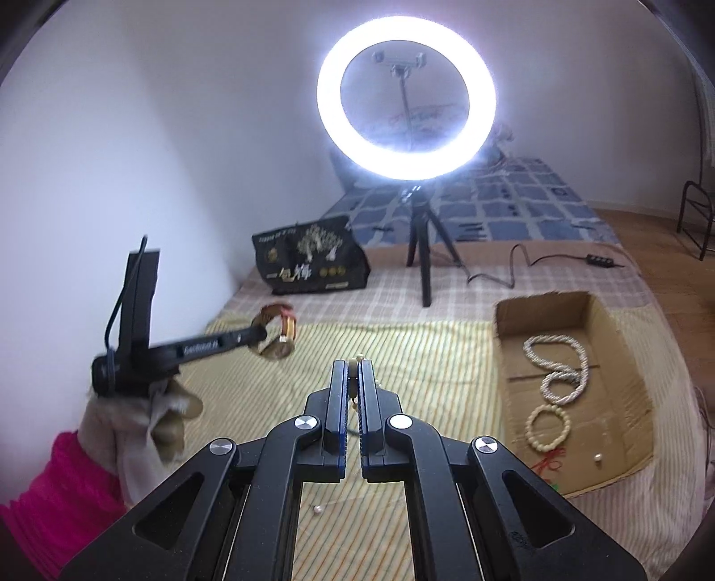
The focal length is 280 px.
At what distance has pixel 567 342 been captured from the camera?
11.62 inches

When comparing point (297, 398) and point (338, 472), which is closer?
point (338, 472)

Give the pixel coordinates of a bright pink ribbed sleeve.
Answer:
(58, 492)

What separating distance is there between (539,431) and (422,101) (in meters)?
0.448

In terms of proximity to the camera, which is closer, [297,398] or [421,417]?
[421,417]

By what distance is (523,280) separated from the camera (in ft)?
1.438

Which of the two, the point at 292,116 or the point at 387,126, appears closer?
the point at 387,126

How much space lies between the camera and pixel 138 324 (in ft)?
0.527

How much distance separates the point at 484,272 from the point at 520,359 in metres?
0.222

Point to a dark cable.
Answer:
(121, 295)

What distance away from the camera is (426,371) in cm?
35.9

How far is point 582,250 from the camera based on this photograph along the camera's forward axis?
0.446 meters

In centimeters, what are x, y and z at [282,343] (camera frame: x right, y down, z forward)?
(-6.4, 4.3, 24.8)

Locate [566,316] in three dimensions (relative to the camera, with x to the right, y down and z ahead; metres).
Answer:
(0.313, 0.028, 0.310)

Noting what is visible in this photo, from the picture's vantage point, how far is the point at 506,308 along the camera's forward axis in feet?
1.090

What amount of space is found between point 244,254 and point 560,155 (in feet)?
5.577

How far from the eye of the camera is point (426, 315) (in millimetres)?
446

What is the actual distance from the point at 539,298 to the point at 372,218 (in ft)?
2.126

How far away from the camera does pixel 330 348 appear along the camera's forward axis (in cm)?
44.3
